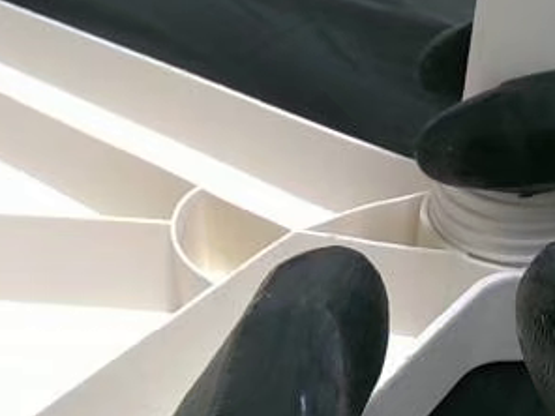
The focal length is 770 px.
What distance separates the surface at 497,214 from the surface at 494,175?
1.5 centimeters
what is distance of the surface at 507,115 to the camera
16.3 centimeters
distance from camera to the surface at 60,178?
26.3 centimeters
distance from camera to the surface at 83,94?
29.8 centimeters
At what distance from the camera does the surface at 497,214 appear?
18.0 centimeters
Judging from the image, how far is the surface at 85,53 from the surface at 83,94?
1.5 centimeters
Compare the depth of the surface at 494,175 and the surface at 85,53; which is closer to the camera?
the surface at 494,175
